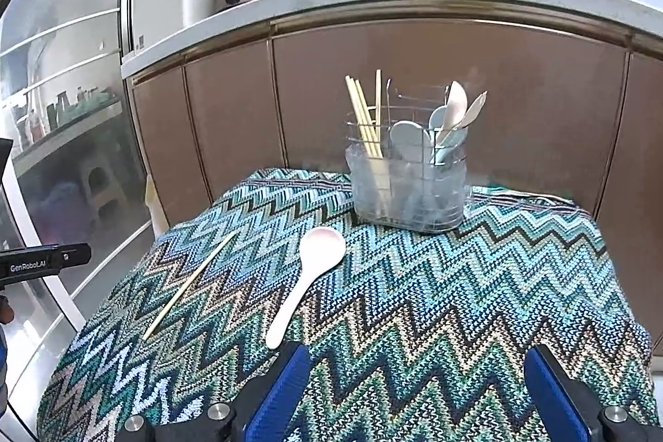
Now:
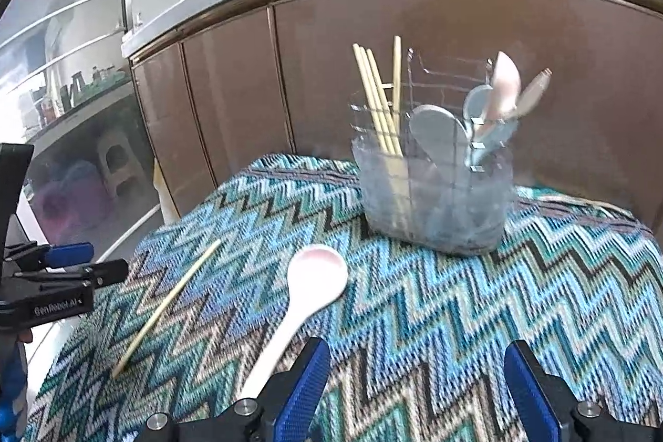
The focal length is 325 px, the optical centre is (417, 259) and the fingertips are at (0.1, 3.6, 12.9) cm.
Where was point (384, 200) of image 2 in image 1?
[370, 193]
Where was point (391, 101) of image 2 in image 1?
[374, 119]
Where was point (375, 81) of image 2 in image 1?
[362, 104]
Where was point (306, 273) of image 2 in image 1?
[314, 245]
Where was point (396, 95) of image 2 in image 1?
[378, 115]
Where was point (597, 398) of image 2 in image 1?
[544, 319]
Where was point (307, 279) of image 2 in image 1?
[315, 250]
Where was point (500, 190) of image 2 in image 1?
[458, 180]
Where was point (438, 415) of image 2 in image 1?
[421, 333]
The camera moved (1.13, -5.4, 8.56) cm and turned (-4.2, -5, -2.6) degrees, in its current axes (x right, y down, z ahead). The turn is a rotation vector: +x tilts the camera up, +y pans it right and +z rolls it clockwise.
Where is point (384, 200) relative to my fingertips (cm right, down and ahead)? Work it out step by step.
Same point in image 1: (370, 193)
Lens distortion: small
Corrected for the turn = (370, 193) rotated by (4.2, 5, 2.6) degrees = (402, 167)
Shift in y = 167 − 200 = -33 px
Pixels from centre = 167 − 259 = -92 px
Depth = (focal length × move down − pixels from centre × move ahead) / shift = (325 × (-5.4) − (-92) × 8.56) / (-33) = (-1755 − (-787.52)) / (-33) = -967.48 / (-33) = 29.3 cm
Right of the camera = (x − centre x) × depth / focal length = (384 − 417) × 29.3 / 325 = -3.0 cm
Down from the camera = (y − centre y) × depth / focal length = (200 − 259) × 29.3 / 325 = -5.3 cm
Offset = (right, down, depth) − fingertips = (-3.0, -5.3, 29.3) − (0.1, 3.6, 12.9) = (-3.1, -8.9, 16.4) cm
Would the fingertips close on that exact spot? no
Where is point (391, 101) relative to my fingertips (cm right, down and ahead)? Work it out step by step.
Same point in image 1: (374, 119)
Lens distortion: too large to triangulate
Estimated depth ≈ 28.9 cm
Right of the camera ≈ -2.6 cm
Down from the camera ≈ -15.4 cm
Offset = (right, down, depth) − fingertips = (-2.6, -15.4, 28.9) − (0.1, 3.6, 12.9) = (-2.7, -19.0, 16.0) cm
Would the fingertips close on that exact spot? no
